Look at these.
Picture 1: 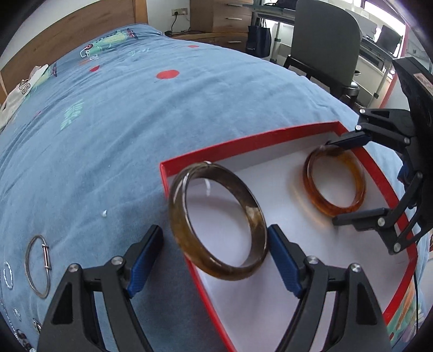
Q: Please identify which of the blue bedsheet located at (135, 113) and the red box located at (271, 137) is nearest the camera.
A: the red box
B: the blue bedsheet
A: A: the red box
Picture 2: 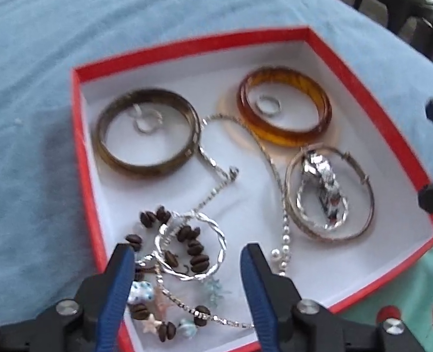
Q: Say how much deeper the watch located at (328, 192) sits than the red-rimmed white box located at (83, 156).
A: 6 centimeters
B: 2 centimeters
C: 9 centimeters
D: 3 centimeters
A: D: 3 centimeters
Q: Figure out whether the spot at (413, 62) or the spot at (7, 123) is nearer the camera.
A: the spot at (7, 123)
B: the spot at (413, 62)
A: A: the spot at (7, 123)
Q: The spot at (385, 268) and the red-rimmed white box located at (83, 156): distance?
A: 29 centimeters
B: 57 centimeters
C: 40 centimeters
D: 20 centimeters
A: D: 20 centimeters
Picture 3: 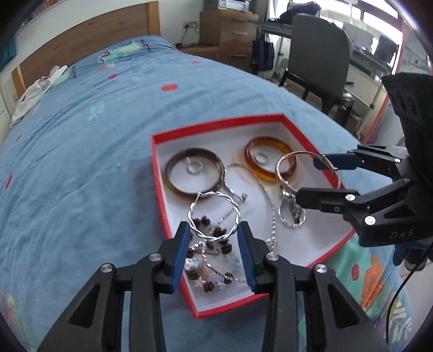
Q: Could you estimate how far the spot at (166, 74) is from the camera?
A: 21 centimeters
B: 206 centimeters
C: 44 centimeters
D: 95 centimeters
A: C: 44 centimeters
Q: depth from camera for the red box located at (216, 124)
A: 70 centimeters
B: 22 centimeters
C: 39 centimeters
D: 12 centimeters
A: B: 22 centimeters
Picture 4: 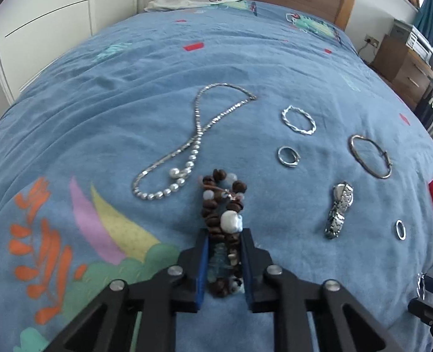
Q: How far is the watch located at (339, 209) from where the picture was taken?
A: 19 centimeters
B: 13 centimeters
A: B: 13 centimeters
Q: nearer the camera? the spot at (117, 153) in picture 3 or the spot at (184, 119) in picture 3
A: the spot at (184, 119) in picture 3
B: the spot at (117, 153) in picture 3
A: B: the spot at (117, 153) in picture 3
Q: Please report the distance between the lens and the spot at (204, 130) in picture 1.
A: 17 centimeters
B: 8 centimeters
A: A: 17 centimeters
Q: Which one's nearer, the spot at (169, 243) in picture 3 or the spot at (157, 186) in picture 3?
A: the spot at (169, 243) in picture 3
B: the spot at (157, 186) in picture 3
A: A: the spot at (169, 243) in picture 3
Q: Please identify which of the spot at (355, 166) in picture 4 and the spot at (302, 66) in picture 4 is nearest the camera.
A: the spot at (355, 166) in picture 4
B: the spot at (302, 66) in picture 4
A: A: the spot at (355, 166) in picture 4
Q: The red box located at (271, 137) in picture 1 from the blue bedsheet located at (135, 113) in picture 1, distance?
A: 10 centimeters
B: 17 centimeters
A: B: 17 centimeters
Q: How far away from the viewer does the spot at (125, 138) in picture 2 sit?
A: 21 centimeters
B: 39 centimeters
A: A: 21 centimeters
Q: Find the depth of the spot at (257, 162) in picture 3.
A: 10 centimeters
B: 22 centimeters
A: B: 22 centimeters
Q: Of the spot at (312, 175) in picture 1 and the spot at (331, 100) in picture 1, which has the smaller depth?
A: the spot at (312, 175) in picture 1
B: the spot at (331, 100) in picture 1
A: A: the spot at (312, 175) in picture 1
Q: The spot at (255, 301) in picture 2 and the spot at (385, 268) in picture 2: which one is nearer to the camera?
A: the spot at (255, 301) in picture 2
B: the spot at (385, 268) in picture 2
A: A: the spot at (255, 301) in picture 2
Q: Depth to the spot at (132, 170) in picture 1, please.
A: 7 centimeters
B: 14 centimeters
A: B: 14 centimeters
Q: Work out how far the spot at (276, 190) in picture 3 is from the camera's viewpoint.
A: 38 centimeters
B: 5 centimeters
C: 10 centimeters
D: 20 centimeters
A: D: 20 centimeters
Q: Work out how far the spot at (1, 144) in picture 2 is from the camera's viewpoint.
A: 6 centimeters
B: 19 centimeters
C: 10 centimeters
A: B: 19 centimeters
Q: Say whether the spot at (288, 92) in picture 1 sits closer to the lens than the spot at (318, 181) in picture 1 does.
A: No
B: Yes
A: A: No
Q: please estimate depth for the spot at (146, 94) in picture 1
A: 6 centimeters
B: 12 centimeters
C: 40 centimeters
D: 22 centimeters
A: D: 22 centimeters
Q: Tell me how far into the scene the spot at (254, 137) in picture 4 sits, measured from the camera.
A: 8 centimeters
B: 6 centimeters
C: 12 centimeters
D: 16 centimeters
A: D: 16 centimeters
